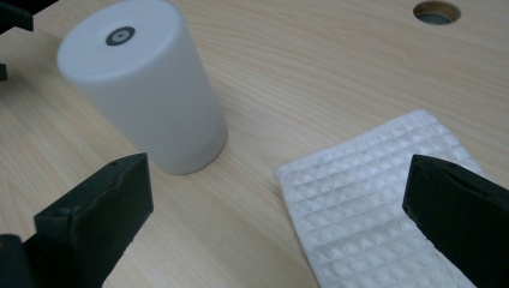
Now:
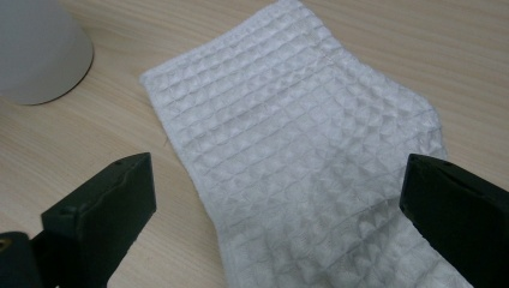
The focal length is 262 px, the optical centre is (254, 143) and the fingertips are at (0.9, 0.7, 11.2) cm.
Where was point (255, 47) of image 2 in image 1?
[385, 156]
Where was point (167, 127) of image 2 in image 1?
[297, 224]
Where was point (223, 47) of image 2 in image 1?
[353, 150]
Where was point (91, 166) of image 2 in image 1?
[221, 246]
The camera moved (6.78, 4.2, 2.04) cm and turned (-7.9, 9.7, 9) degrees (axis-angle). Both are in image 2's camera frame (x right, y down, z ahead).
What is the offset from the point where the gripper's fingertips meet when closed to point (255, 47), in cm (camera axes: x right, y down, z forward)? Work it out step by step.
In image 1: (385, 156)
Lens distortion: small
With the camera's turn undone = (385, 156) rotated by (7.9, -9.7, -9) degrees = (332, 104)
Parallax in x = 332 - 255 = 77 px
Pixels from centre = 332 - 254 = 78 px
Depth = (focal length * move right - pixels from centre * move ahead) / parallax = (262 * 6.78 - 78 * 2.04) / 77 = (1776.36 - 159.12) / 77 = 1617.24 / 77 = 21.0 cm
Right of the camera = (x - centre x) * depth / focal length = (255 - 254) * 21.0 / 262 = 0.1 cm
Down from the camera = (y - centre y) * depth / focal length = (47 - 143) * 21.0 / 262 = -7.7 cm
From the fingertips = (right, down, depth) - fingertips = (0.1, -7.7, 21.0) - (0.9, 0.7, 11.2) = (-0.8, -8.4, 9.8) cm
Would closing now pinch that exact spot? no
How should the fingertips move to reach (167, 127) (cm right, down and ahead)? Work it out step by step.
In image 1: (297, 224)
Lens distortion: small
With the camera's turn undone = (297, 224) rotated by (7.9, -9.7, -9) degrees = (261, 181)
Parallax in x = 261 - 167 = 94 px
Pixels from centre = 261 - 254 = 7 px
Depth = (focal length * move right - pixels from centre * move ahead) / parallax = (262 * 6.78 - 7 * 2.04) / 94 = (1776.36 - 14.28) / 94 = 1762.08 / 94 = 18.7 cm
Right of the camera = (x - centre x) * depth / focal length = (167 - 254) * 18.7 / 262 = -6.2 cm
Down from the camera = (y - centre y) * depth / focal length = (127 - 143) * 18.7 / 262 = -1.1 cm
From the fingertips = (right, down, depth) - fingertips = (-6.2, -1.1, 18.7) - (0.9, 0.7, 11.2) = (-7.1, -1.8, 7.5) cm
Would closing now pinch that exact spot? no
